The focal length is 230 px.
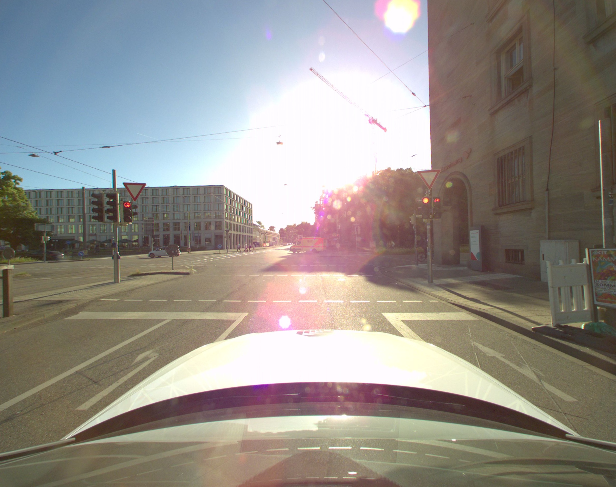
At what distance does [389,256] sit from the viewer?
22.1 meters

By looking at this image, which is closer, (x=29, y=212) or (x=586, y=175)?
(x=586, y=175)

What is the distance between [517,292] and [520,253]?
3.35m

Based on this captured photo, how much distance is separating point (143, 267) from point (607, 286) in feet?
68.4

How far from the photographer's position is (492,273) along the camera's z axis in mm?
9111

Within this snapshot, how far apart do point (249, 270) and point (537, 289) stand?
472 inches

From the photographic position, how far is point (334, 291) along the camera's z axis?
752 cm

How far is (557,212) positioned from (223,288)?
36.1ft

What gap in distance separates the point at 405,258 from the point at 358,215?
24.1 meters

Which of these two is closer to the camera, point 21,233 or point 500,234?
point 500,234

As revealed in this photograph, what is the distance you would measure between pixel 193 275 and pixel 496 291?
12.0 m

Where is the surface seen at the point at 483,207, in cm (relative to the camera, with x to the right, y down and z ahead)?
(753, -150, 1010)

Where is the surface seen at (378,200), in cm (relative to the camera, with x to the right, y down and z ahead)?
(1332, -832, 4664)

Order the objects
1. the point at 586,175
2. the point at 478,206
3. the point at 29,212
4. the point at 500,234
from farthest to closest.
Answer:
the point at 29,212, the point at 478,206, the point at 500,234, the point at 586,175

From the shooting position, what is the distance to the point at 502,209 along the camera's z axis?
29.4 feet

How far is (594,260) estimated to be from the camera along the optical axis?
360 centimetres

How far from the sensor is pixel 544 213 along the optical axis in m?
7.46

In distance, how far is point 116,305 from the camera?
5929 millimetres

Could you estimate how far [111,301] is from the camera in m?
6.35

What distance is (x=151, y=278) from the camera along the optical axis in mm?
10056

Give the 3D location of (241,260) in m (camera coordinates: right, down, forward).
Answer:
(-6.57, 1.65, 21.38)

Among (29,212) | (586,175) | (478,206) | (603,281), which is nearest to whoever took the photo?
(603,281)

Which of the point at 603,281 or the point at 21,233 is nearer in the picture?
the point at 603,281
